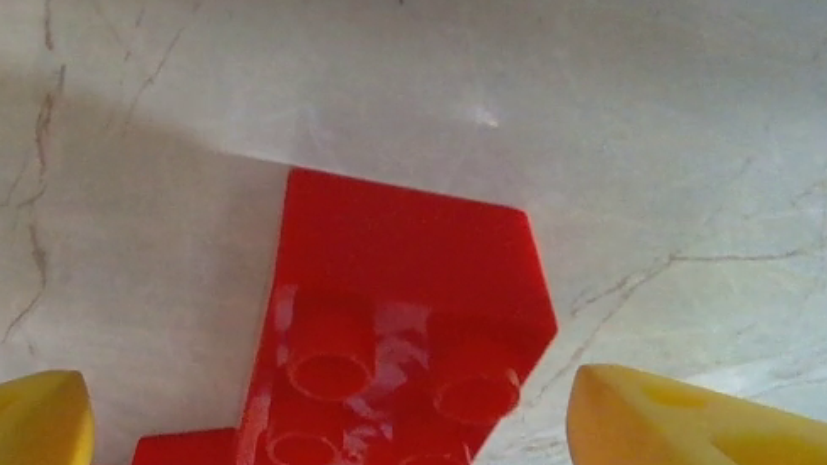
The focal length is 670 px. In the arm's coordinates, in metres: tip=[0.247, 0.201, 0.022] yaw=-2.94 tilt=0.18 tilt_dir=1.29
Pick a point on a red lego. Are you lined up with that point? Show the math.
Red lego: pixel (410, 318)
Going straight down, the gripper lands at: (327, 401)
Gap right in the image ≈ 0.010 m
Gap up in the image ≈ 0.027 m
Image right, in the arm's axes = (cos(yaw), sin(yaw)) = (cos(-2.94), sin(-2.94)) = (-0.980, -0.200)
Image up, in the arm's axes = (-sin(yaw), cos(yaw)) = (0.200, -0.980)
Move = gap right × image right + gap up × image up = 0.010 × (-0.980, -0.200) + 0.027 × (0.200, -0.980) = (-0.004, -0.028) m
New position = tip + move = (0.247, 0.201) + (-0.004, -0.028) = (0.243, 0.173) m
Distance to move = √((-0.004)² + (-0.028)²) = 0.028 m
Lined up (within 0.02 m)? 0.028 ≥ 0.02, so no
